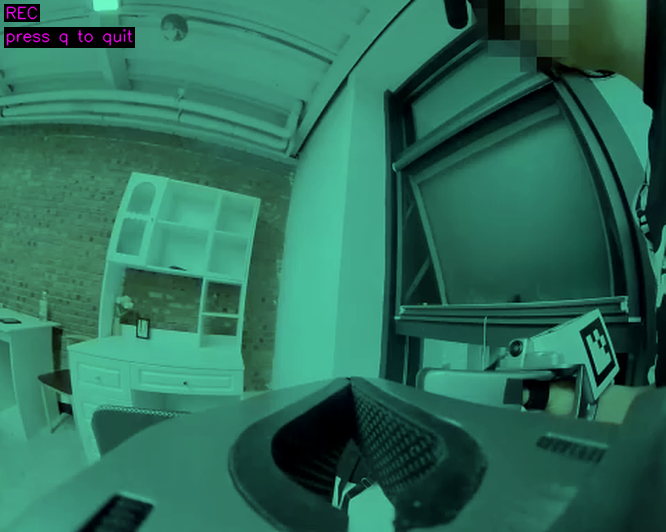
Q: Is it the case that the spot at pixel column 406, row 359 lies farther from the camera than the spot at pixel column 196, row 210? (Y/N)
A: N
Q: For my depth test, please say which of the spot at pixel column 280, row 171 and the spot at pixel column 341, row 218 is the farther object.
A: spot at pixel column 280, row 171
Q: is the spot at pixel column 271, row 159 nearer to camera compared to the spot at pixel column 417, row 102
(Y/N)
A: N
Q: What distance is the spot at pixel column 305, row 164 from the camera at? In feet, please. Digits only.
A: 6
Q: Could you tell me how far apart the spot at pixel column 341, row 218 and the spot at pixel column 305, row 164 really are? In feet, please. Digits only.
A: 4
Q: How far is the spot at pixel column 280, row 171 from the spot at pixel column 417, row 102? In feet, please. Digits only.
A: 5
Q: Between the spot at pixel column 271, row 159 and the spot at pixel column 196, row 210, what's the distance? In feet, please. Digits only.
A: 3
